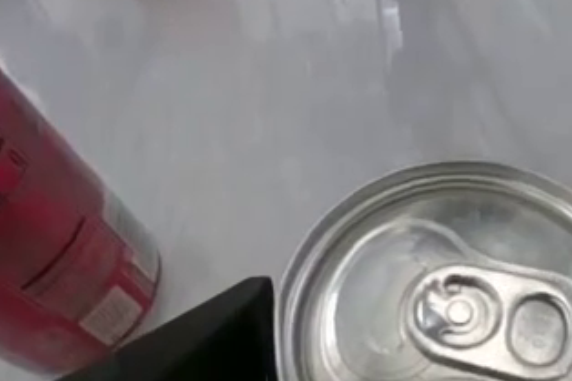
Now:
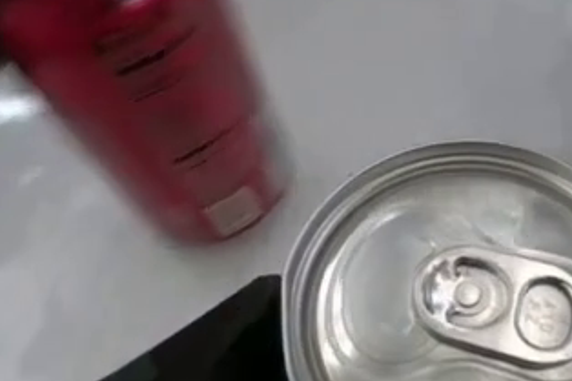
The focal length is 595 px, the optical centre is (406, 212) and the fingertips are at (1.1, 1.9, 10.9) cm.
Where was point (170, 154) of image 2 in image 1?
[17, 281]
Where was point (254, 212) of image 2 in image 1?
[134, 309]
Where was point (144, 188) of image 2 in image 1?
[0, 325]
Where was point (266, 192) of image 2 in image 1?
[140, 285]
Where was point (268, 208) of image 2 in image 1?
[148, 301]
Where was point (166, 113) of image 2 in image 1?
out of view
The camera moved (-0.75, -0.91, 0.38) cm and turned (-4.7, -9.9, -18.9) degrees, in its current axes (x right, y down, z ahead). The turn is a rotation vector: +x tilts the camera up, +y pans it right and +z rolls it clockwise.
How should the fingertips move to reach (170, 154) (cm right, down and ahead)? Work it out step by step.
Match in image 1: (17, 281)
Lens distortion: small
Without the rotation = (17, 281) rotated by (4.7, 9.9, 18.9) degrees = (154, 126)
Shift in y = 126 - 154 = -28 px
Pixels from centre = 126 - 212 = -86 px
Depth = (focal length * move down - pixels from centre * move ahead) / shift = (595 * (-0.91) - (-86) * 0.38) / (-28) = (-541.45 - (-32.68)) / (-28) = -508.77 / (-28) = 18.2 cm
Right of the camera = (x - centre x) * depth / focal length = (170 - 406) * 18.2 / 595 = -7.2 cm
Down from the camera = (y - centre y) * depth / focal length = (154 - 212) * 18.2 / 595 = -1.8 cm
From the fingertips = (right, down, depth) - fingertips = (-7.2, -1.8, 18.2) - (1.1, 1.9, 10.9) = (-8.3, -3.7, 7.3) cm
Between the fingers? no
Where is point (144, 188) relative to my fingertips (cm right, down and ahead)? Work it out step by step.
Match in image 1: (0, 325)
Lens distortion: small
Without the rotation = (0, 325) rotated by (4.7, 9.9, 18.9) degrees = (130, 160)
Shift in y = 160 - 188 = -28 px
Pixels from centre = 160 - 212 = -52 px
Depth = (focal length * move down - pixels from centre * move ahead) / shift = (595 * (-0.91) - (-52) * 0.38) / (-28) = (-541.45 - (-19.76)) / (-28) = -521.69 / (-28) = 18.6 cm
Right of the camera = (x - centre x) * depth / focal length = (144 - 406) * 18.6 / 595 = -8.2 cm
Down from the camera = (y - centre y) * depth / focal length = (188 - 212) * 18.6 / 595 = -0.8 cm
From the fingertips = (right, down, depth) - fingertips = (-8.2, -0.8, 18.6) - (1.1, 1.9, 10.9) = (-9.3, -2.7, 7.7) cm
Between the fingers? no
